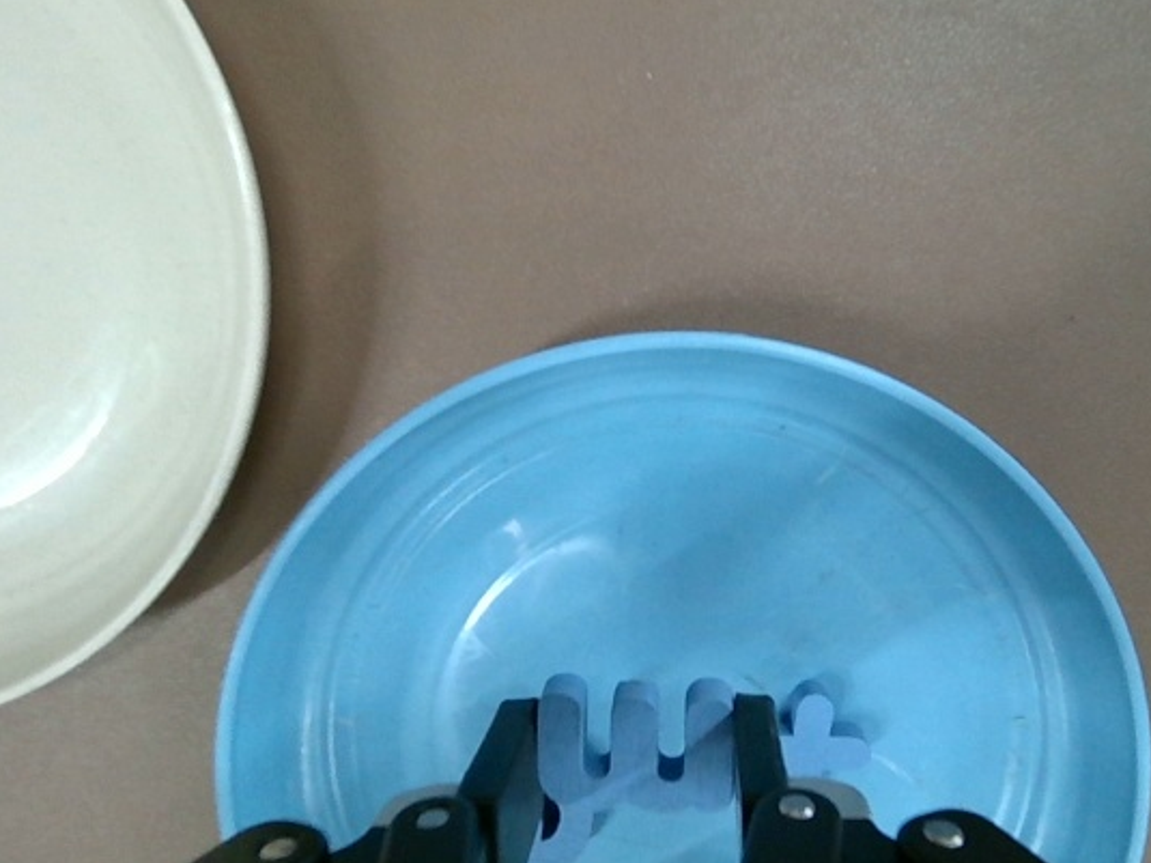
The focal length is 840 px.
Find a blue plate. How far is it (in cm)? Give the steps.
Location: (672, 511)
Endpoints: (269, 566), (1128, 639)
Span in the image = √((1128 − 269)² + (639 − 566)²) = 862 px
True span ≈ 17.6 cm
Distance from the camera = focal length × true span ÷ span in the image = 840 × 17.6 ÷ 862 = 17.2 cm
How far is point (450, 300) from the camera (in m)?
0.186
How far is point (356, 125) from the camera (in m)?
0.180
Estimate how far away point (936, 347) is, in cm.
18.7
